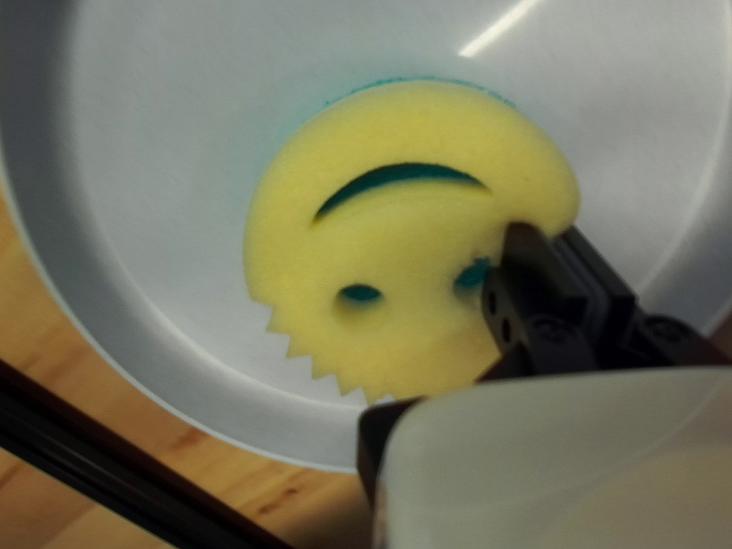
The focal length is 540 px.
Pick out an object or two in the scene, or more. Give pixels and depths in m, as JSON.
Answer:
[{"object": "gray plate", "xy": [143, 153], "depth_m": 0.175}, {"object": "sponge", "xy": [407, 229], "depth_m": 0.149}]

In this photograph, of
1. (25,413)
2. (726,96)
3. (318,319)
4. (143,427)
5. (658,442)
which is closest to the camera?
(658,442)

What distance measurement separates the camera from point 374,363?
176 millimetres

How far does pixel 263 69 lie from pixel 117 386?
0.149 m

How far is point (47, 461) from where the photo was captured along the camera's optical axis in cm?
21.7

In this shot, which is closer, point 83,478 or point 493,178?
point 493,178

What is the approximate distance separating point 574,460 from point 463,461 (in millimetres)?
13

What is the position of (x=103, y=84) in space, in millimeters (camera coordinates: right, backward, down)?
(-82, -163, -60)

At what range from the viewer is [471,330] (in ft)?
0.559

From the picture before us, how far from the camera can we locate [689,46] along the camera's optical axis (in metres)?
0.178

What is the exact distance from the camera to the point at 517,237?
0.146 m

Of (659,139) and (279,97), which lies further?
(659,139)

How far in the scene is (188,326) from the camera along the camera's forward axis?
0.210m

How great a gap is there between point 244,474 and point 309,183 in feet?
0.578

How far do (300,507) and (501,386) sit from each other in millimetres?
228

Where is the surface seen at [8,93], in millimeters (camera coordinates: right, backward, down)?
(-102, -145, -52)

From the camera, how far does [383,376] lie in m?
0.180

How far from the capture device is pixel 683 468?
6.8 centimetres
